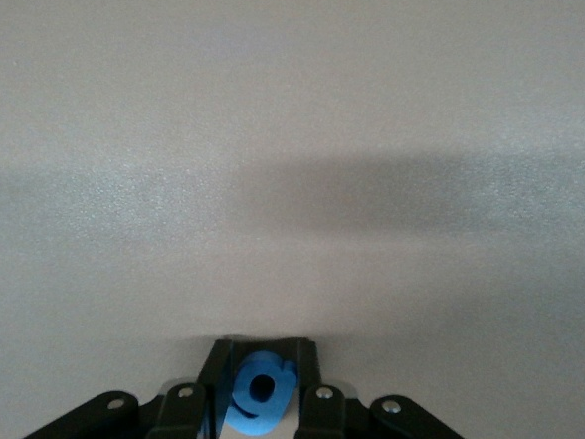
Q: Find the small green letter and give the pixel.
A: not in this picture
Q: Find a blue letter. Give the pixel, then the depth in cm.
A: [260, 393], 15.5 cm
